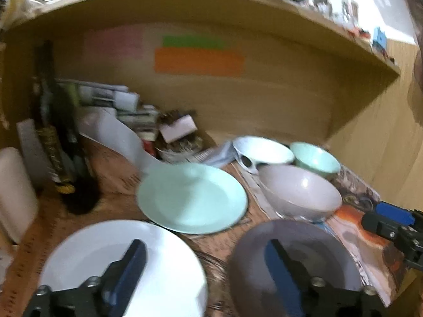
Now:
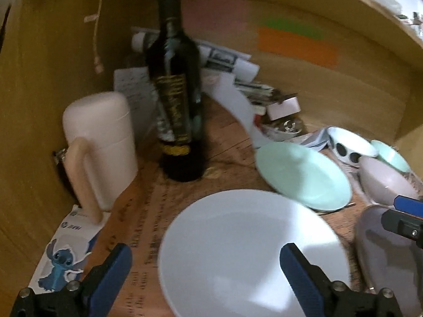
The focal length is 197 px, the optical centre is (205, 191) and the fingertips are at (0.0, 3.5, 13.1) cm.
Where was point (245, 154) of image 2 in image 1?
[131, 183]
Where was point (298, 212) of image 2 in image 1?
[164, 239]
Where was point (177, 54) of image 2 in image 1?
[51, 106]
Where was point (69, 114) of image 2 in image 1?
out of view
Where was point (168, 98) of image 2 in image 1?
[48, 147]
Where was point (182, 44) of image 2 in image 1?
[54, 95]
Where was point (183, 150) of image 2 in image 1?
[69, 189]
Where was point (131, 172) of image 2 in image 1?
[31, 213]
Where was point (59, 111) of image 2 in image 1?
out of view
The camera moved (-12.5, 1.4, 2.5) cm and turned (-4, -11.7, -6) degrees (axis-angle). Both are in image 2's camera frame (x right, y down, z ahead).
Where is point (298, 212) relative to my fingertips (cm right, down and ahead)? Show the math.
Same point in image 1: (164, 239)
Lens distortion: too large to triangulate
Depth: about 22.9 cm
Right of the camera: about 11.7 cm
Down from the camera: about 2.7 cm
From the fingertips = (right, down, depth) - fingertips = (11.7, 2.7, 22.9) - (0.0, 3.5, 13.1) = (11.7, -0.8, 9.8) cm
Would closing now pinch that exact spot? no
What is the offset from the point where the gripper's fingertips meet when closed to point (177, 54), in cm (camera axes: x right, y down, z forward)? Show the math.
Same point in image 1: (51, 106)
Lens distortion: too large to triangulate
Depth: about 19.3 cm
Right of the camera: about -3.4 cm
Down from the camera: about -16.3 cm
From the fingertips = (right, down, depth) - fingertips = (-3.4, -16.3, 19.3) - (0.0, 3.5, 13.1) = (-3.4, -19.8, 6.2) cm
Would closing now pinch that exact spot? no
